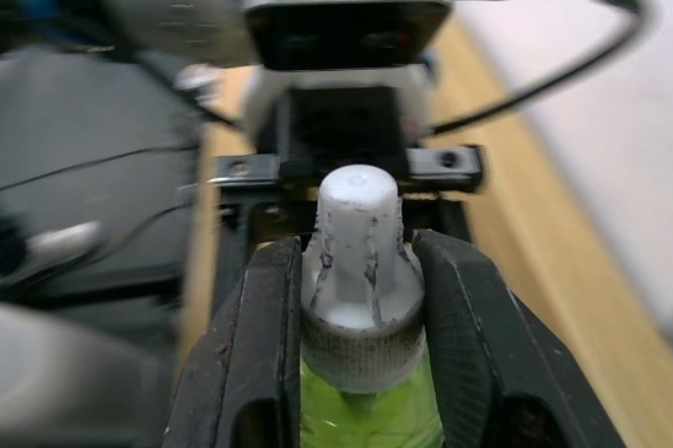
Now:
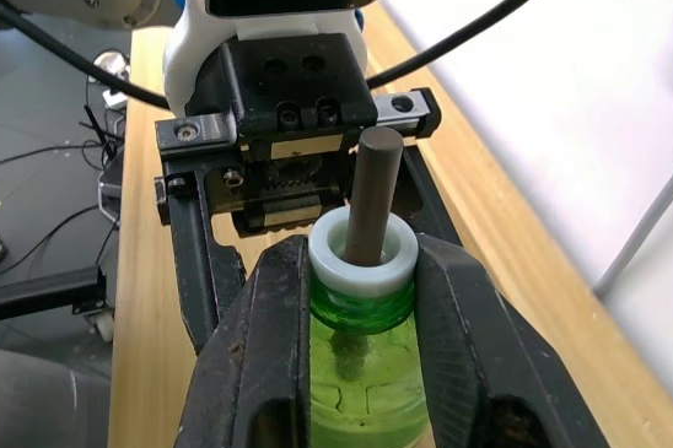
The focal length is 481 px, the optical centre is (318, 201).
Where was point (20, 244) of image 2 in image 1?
[111, 237]
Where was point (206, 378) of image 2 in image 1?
on the gripper
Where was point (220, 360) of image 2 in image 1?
on the gripper
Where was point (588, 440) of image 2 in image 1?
on the gripper
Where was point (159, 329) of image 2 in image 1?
hidden
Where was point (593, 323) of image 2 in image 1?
[657, 364]
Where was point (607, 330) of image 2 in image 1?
[672, 373]
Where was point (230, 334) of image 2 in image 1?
on the gripper
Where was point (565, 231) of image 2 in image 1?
[633, 266]
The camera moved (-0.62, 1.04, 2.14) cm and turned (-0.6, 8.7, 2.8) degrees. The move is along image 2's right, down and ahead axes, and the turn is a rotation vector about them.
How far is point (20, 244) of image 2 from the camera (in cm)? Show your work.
In image 1: (111, 237)
Lens distortion: small
Without the rotation = (111, 237) rotated by (0.6, -8.7, -2.8) degrees = (20, 247)
Parallax in y = 247 − 244 = 3 px, too small to triangulate
Estimated depth ≈ 115.2 cm
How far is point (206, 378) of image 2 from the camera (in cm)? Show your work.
In image 1: it moves with the camera, so can't triangulate
Estimated depth ≈ 6.3 cm
